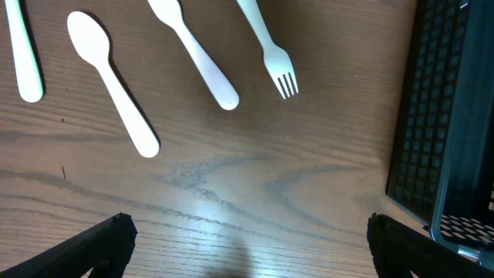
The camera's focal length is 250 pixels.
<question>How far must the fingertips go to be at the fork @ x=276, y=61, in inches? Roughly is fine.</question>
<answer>8 in.</answer>
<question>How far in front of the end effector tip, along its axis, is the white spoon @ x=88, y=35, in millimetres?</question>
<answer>205 mm.</answer>
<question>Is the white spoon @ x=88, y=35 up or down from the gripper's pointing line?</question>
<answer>Up.</answer>
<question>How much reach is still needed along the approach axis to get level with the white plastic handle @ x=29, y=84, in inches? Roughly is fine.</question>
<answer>7 in.</answer>
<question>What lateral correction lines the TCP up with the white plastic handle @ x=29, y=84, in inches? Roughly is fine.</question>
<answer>Left: 9 in.</answer>
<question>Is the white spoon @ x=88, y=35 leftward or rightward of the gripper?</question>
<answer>Left.</answer>
